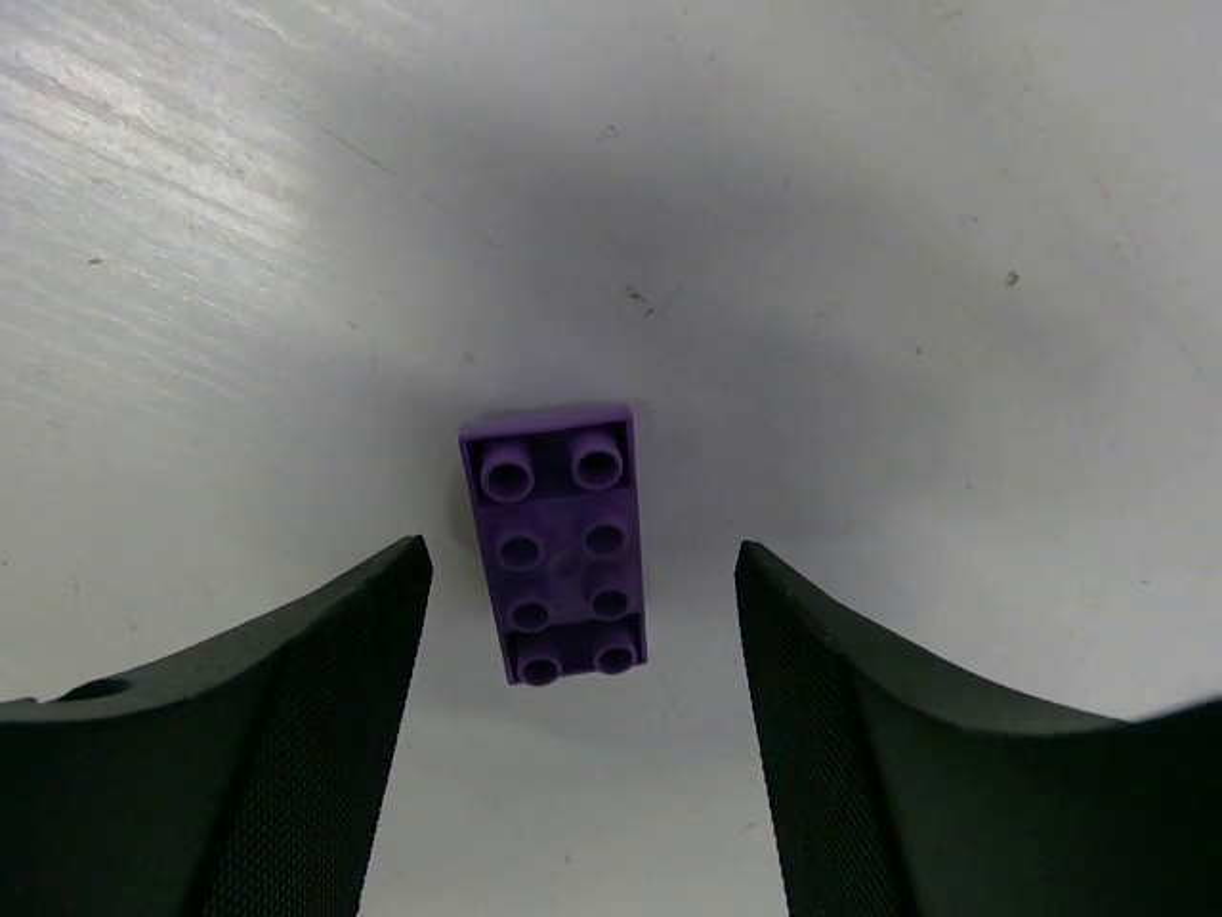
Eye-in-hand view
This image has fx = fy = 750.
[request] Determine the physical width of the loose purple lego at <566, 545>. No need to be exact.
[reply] 0.03 m
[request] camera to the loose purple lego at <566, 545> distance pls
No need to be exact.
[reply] 0.15 m
